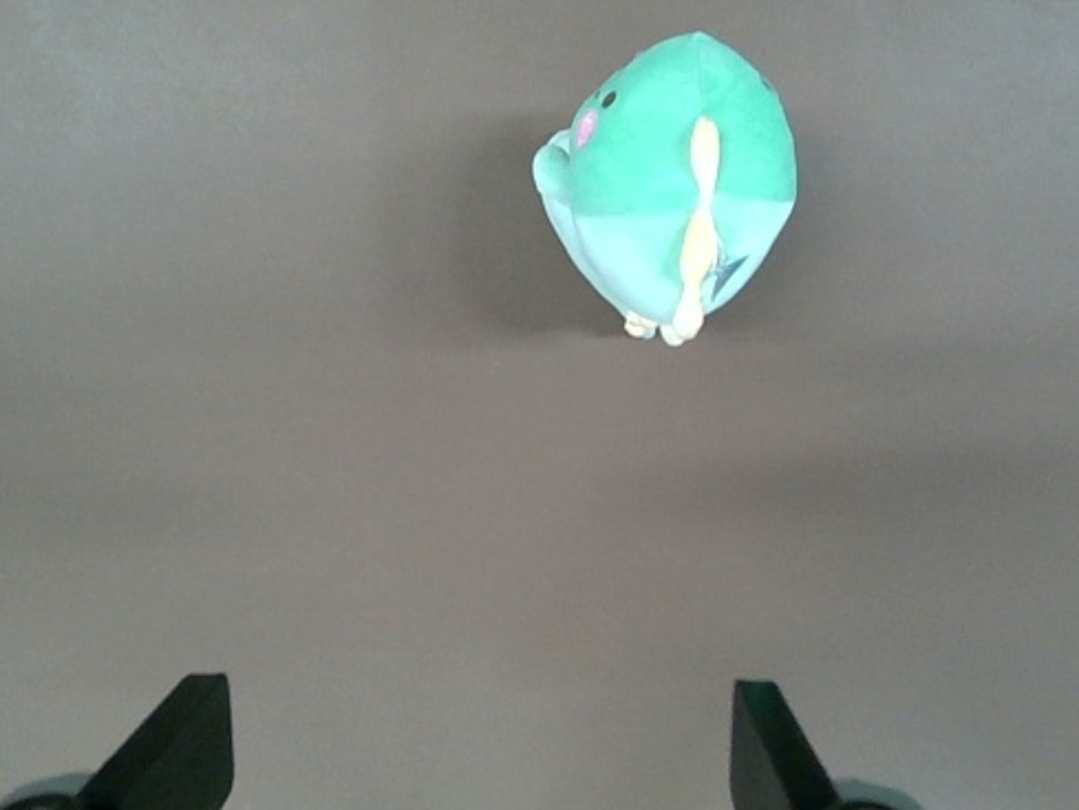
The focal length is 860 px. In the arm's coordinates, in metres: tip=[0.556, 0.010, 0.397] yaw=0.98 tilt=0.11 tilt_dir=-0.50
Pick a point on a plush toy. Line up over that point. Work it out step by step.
Plush toy: pixel (665, 186)
Going straight down, the gripper lands at: (516, 345)
Gap right in the image ≈ 0.067 m
Gap up in the image ≈ 0.098 m
Image right, in the arm's axes = (cos(yaw), sin(yaw)) = (cos(0.98), sin(0.98)) = (0.557, 0.830)
Image up, in the arm's axes = (-sin(yaw), cos(yaw)) = (-0.830, 0.557)
Move = gap right · image right + gap up · image up = 0.067 · (0.557, 0.830) + 0.098 · (-0.830, 0.557) = (-0.044, 0.110) m
Target = tip + move = (0.556, 0.010) + (-0.044, 0.110) = (0.512, 0.120) m
Length of the move = √((-0.044)² + 0.110²) = 0.118 m
Lined up to begin with (within 0.02 m)? 0.118 ≥ 0.02, so no
